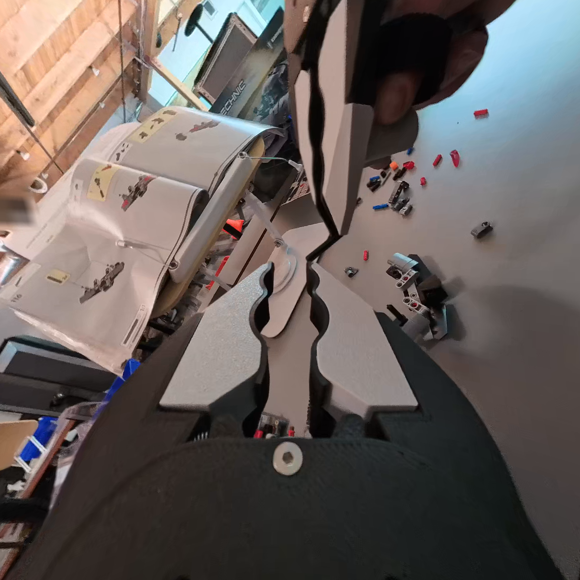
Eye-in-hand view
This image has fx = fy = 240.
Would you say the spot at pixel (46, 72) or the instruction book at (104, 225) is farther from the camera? the spot at pixel (46, 72)
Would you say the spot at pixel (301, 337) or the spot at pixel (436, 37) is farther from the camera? the spot at pixel (301, 337)
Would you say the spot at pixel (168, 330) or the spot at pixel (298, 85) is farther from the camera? the spot at pixel (168, 330)
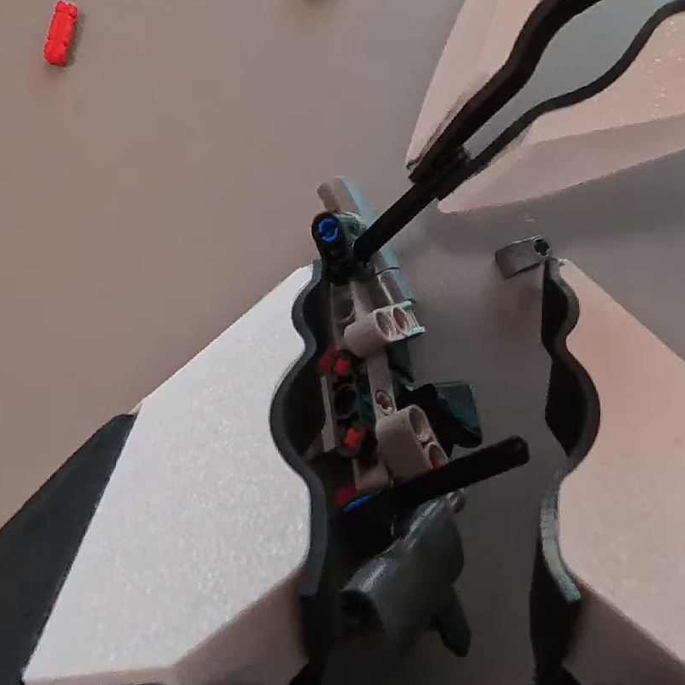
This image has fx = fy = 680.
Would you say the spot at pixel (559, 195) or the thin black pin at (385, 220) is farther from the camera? the spot at pixel (559, 195)
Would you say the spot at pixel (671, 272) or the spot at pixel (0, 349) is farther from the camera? the spot at pixel (671, 272)
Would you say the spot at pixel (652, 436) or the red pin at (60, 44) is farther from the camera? the red pin at (60, 44)
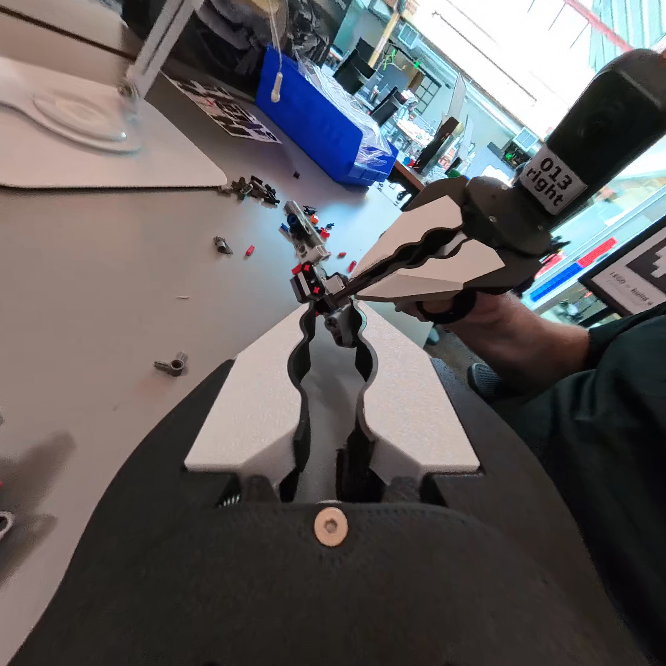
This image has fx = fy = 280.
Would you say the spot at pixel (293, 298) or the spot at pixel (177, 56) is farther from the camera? the spot at pixel (177, 56)
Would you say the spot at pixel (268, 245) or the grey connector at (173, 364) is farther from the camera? the spot at pixel (268, 245)
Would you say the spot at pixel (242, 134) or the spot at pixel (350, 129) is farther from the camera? the spot at pixel (350, 129)
